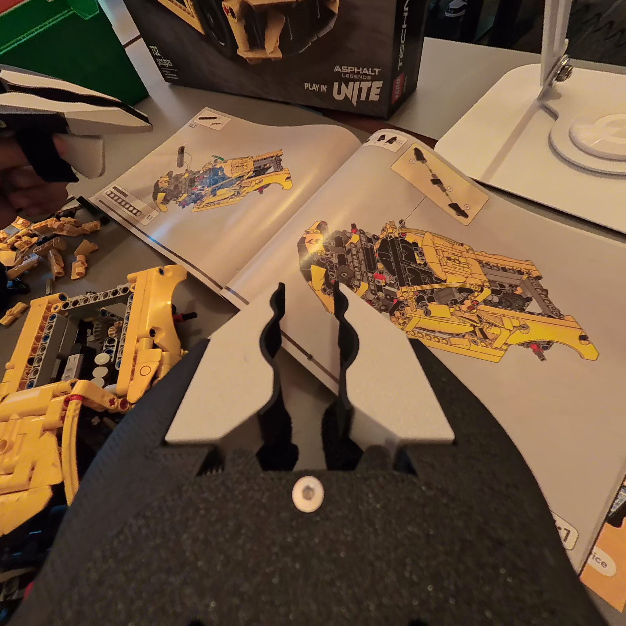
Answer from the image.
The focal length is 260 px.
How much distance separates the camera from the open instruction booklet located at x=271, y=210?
21.8 centimeters.
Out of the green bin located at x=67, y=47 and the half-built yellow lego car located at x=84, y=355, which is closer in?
The half-built yellow lego car.
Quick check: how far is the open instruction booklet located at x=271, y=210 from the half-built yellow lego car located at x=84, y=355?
16.6 centimeters.
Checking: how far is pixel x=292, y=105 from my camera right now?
32.4 centimeters.
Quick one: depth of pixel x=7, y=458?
12.2 centimeters.
